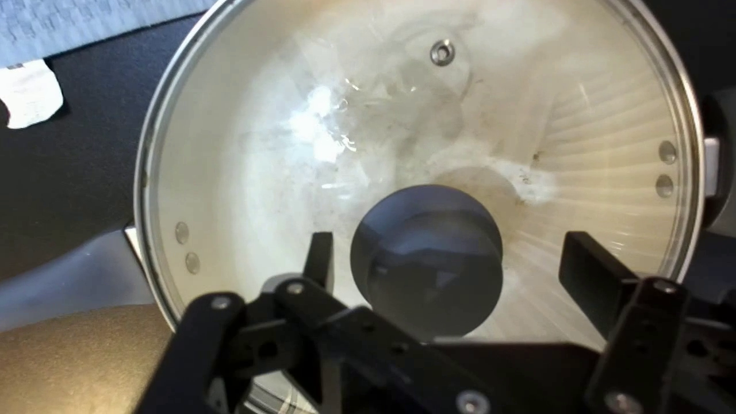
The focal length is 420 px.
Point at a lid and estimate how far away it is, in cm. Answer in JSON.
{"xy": [336, 102], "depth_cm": 25.3}
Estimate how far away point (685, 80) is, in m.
0.18
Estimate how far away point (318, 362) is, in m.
0.10
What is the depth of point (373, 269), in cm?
16.0
